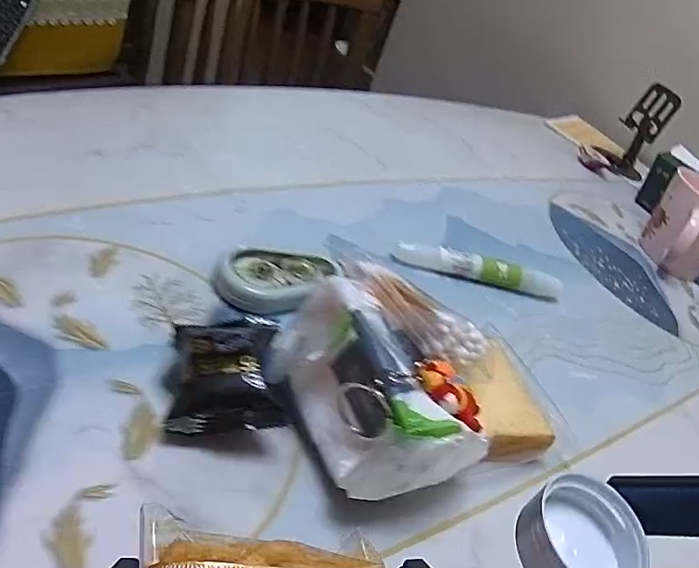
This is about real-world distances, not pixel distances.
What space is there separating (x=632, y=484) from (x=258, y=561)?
113 millimetres

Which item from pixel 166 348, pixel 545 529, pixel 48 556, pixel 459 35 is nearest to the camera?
pixel 545 529

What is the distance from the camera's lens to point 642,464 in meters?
0.420

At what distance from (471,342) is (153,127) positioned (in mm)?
334

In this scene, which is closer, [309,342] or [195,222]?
[309,342]

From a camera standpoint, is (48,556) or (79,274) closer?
(48,556)

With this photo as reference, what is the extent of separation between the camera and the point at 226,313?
1.310ft

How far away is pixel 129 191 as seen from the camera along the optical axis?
1.531ft

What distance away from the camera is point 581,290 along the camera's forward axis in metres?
0.569

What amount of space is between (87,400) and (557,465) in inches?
10.55

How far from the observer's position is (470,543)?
1.062 feet

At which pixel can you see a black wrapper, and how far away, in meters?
(218,379), 0.316 meters

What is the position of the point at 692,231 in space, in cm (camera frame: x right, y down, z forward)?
(33.3, -6.2, 61.8)

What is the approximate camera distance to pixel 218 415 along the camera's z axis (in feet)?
1.021

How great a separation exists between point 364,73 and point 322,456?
117.4 cm

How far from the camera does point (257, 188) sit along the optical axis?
52.0 centimetres

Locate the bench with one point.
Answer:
(463, 143)

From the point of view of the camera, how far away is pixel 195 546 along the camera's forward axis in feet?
0.451

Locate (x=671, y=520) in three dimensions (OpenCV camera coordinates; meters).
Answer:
(0.095, 0.063, 0.176)
